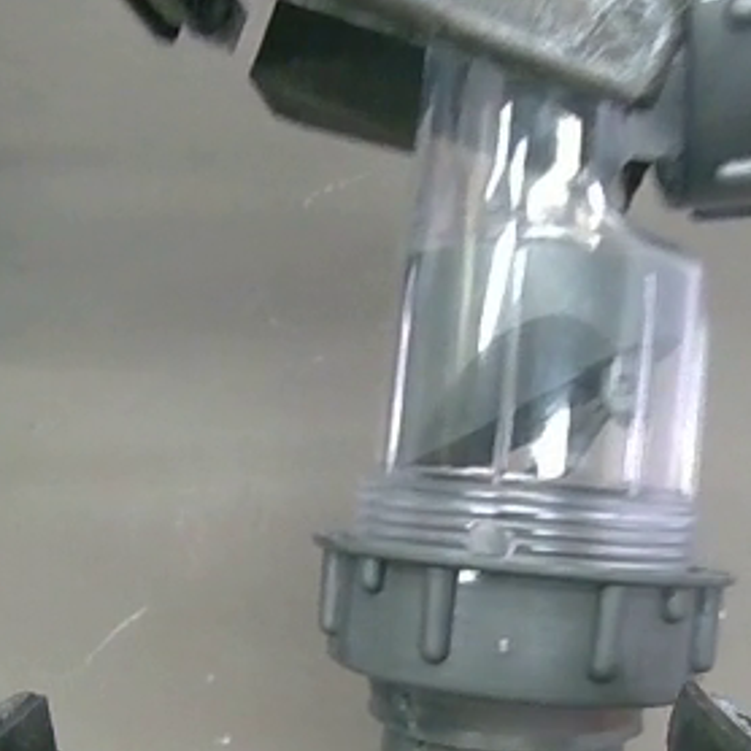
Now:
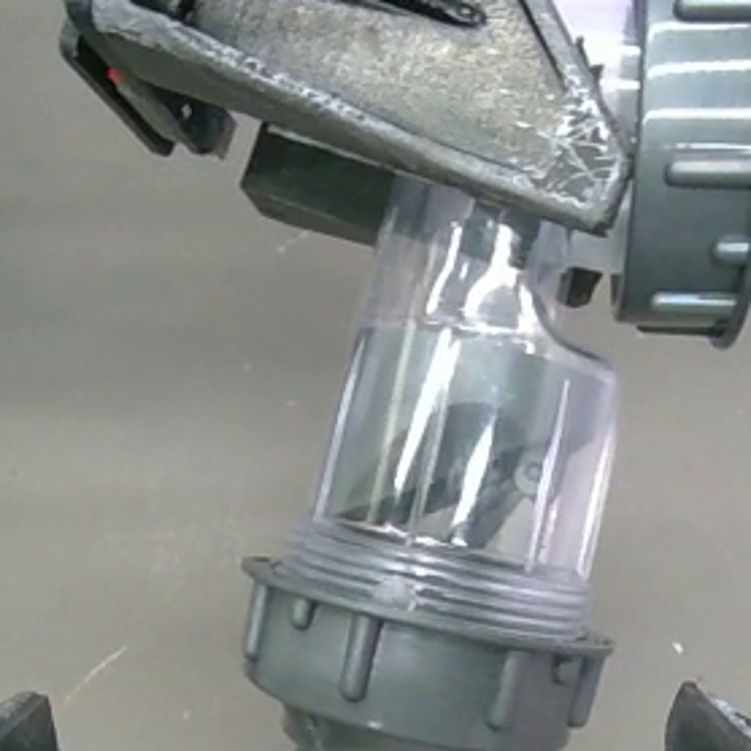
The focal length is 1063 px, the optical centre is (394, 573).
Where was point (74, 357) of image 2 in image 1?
[93, 309]
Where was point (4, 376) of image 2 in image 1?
[20, 327]
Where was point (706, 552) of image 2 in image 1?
[748, 515]
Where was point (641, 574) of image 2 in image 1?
hidden
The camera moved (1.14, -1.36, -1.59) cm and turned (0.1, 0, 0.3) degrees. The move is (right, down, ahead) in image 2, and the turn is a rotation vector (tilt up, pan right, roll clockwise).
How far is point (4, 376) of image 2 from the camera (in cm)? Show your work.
In image 1: (20, 327)
Lens distortion: small
With the camera's turn undone = (20, 327) rotated by (-0.1, 0, -0.3) degrees = (19, 331)
Parallax in y = 331 - 376 = -45 px
Pixels from centre = 331 - 573 = -242 px
Depth = (focal length · move down - pixels from centre · move ahead) / parallax = (1063 · (-1.36) - (-242) · (-1.59)) / (-45) = (-1445.68 - 384.78) / (-45) = -1830.46 / (-45) = 40.7 cm
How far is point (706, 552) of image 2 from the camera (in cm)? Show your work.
In image 1: (748, 515)
Lens distortion: small
With the camera's turn undone = (748, 515) rotated by (-0.1, 0, -0.3) degrees = (748, 515)
Parallax in x = 748 - 706 = 42 px
Pixels from centre = 748 - 394 = 354 px
Depth = (focal length · move right - pixels from centre · move ahead) / parallax = (1063 · 1.14 - 354 · (-1.59)) / 42 = (1211.82 - (-562.86)) / 42 = 1774.68 / 42 = 42.3 cm
